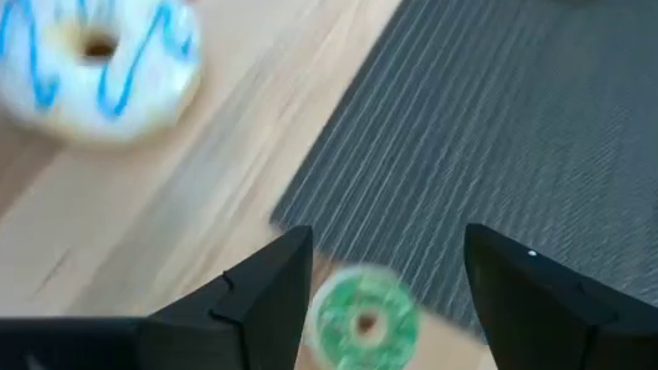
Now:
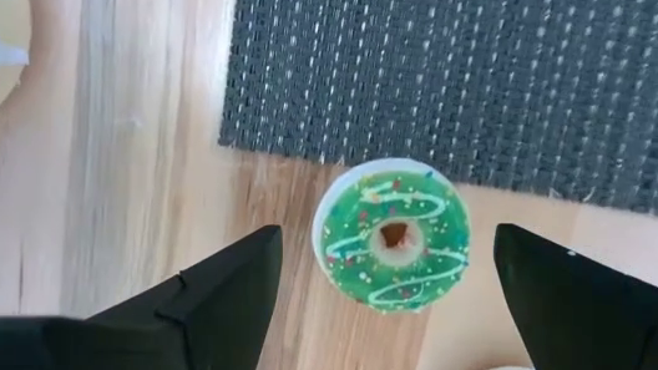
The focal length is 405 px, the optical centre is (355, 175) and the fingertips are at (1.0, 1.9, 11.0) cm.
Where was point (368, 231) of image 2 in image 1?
[354, 312]
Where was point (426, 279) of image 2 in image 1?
[381, 362]
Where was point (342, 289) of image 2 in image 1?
[324, 350]
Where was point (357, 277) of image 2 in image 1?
[337, 343]
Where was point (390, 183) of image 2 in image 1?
[381, 279]
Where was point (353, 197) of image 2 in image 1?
[354, 281]
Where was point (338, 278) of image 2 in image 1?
[324, 339]
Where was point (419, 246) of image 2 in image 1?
[382, 335]
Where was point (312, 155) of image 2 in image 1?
[326, 250]
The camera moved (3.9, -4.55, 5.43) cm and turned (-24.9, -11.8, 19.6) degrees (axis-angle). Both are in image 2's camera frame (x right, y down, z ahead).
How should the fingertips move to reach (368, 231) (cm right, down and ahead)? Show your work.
Match in image 1: (354, 312)
Lens distortion: small
Without the rotation = (354, 312) rotated by (24.9, 11.8, -19.6) degrees = (452, 113)
Disparity in y = 113 - 231 = -118 px
Pixels from centre = 113 - 175 = -62 px
Depth = (focal length × move down - pixels from centre × move ahead) / disparity = (405 × (-4.55) - (-62) × 5.43) / (-118) = (-1842.75 - (-336.66)) / (-118) = -1506.09 / (-118) = 12.8 cm
Right of the camera = (x - centre x) × depth / focal length = (368 - 355) × 12.8 / 405 = 0.4 cm
Down from the camera = (y - centre y) × depth / focal length = (231 - 175) × 12.8 / 405 = 1.8 cm
Offset = (right, down, depth) - fingertips = (0.4, 1.8, 12.8) - (1.0, 1.9, 11.0) = (-0.6, -0.1, 1.8) cm
Would closing now pinch that exact spot? no
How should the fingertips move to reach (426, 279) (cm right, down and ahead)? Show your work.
Match in image 1: (381, 362)
Lens distortion: small
Without the rotation = (381, 362) rotated by (24.9, 11.8, -19.6) degrees = (491, 148)
Disparity in y = 148 - 279 = -131 px
Pixels from centre = 148 - 175 = -27 px
Depth = (focal length × move down - pixels from centre × move ahead) / disparity = (405 × (-4.55) - (-27) × 5.43) / (-131) = (-1842.75 - (-146.61)) / (-131) = -1696.14 / (-131) = 12.9 cm
Right of the camera = (x - centre x) × depth / focal length = (426 - 355) × 12.9 / 405 = 2.3 cm
Down from the camera = (y - centre y) × depth / focal length = (279 - 175) × 12.9 / 405 = 3.3 cm
Offset = (right, down, depth) - fingertips = (2.3, 3.3, 12.9) - (1.0, 1.9, 11.0) = (1.3, 1.4, 1.9) cm
Would closing now pinch that exact spot? no
